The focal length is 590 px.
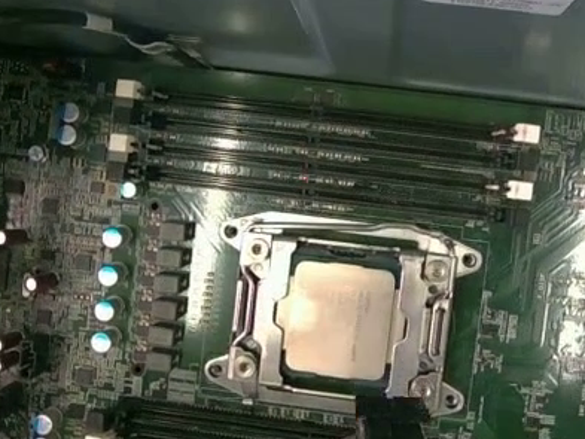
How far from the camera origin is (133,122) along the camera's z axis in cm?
23.0

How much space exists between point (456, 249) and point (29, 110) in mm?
183

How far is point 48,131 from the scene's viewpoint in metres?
0.251

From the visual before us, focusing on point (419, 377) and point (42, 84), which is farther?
point (42, 84)

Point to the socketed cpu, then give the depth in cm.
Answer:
(338, 316), 22.9 cm

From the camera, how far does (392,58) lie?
0.187 metres

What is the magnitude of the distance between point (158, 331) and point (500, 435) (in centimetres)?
14.3

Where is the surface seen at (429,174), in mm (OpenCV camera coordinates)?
(54, -17, 226)

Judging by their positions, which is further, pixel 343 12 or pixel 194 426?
pixel 194 426

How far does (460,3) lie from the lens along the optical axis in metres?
0.125

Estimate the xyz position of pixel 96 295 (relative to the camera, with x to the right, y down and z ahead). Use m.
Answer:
(-0.080, 0.031, 0.252)

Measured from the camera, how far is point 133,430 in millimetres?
247

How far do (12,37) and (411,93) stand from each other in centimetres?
15.5

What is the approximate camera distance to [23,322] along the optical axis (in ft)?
0.842

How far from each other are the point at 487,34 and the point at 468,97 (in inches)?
3.08

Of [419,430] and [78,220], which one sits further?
[78,220]

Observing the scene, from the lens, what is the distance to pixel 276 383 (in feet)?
0.772

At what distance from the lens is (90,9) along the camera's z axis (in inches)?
7.37
